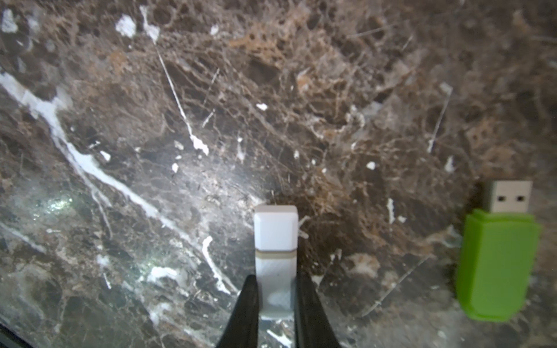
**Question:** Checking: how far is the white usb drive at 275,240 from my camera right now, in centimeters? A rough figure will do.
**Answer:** 8

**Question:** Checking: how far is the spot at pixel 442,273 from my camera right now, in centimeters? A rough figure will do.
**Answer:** 9

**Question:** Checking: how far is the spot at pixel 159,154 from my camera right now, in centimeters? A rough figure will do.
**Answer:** 9

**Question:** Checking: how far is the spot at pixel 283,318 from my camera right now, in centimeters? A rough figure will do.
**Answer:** 9

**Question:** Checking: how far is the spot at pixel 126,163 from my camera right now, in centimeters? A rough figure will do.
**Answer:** 10

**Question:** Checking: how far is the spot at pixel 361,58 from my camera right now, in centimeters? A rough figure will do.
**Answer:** 7

